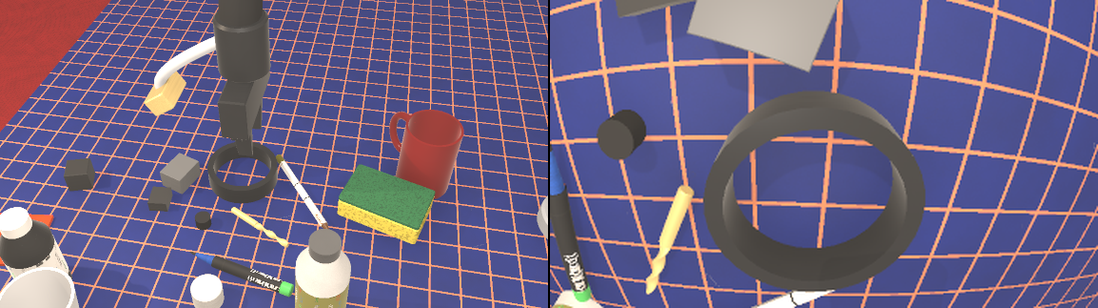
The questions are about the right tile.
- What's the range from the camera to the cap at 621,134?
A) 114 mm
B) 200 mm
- A) 114 mm
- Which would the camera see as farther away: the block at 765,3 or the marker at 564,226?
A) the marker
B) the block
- A) the marker
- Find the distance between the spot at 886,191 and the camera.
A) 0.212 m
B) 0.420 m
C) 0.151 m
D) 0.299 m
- C) 0.151 m
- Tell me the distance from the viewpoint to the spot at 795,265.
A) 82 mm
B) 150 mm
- B) 150 mm
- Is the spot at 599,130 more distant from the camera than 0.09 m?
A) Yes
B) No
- A) Yes
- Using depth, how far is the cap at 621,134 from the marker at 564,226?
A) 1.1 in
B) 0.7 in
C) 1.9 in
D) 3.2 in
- D) 3.2 in
